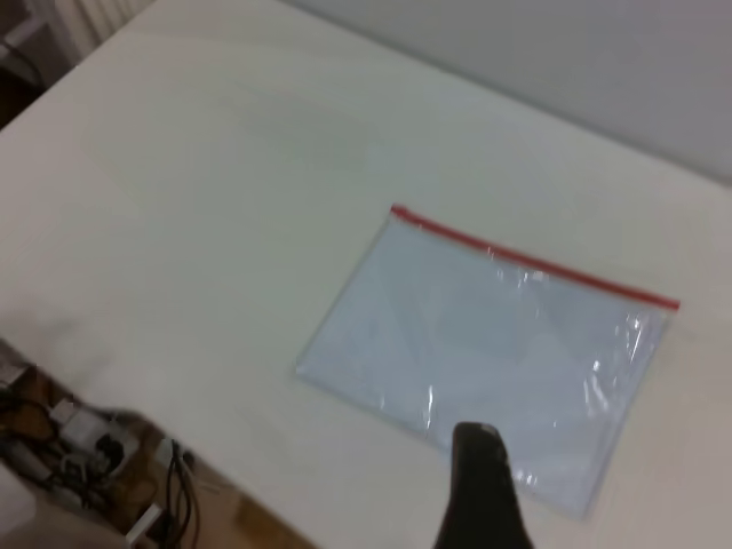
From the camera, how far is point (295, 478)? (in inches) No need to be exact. The range from the camera to point (295, 478) is 26 in.
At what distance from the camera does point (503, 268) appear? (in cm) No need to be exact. The distance from the camera to point (503, 268) is 76 cm.
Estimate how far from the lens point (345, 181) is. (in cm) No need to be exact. From the lens, point (345, 181) is about 84 cm away.
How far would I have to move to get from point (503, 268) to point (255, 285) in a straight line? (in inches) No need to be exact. The distance of point (503, 268) from point (255, 285) is about 11 in.
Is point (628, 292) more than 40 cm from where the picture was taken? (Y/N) Y
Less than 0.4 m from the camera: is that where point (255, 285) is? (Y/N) N
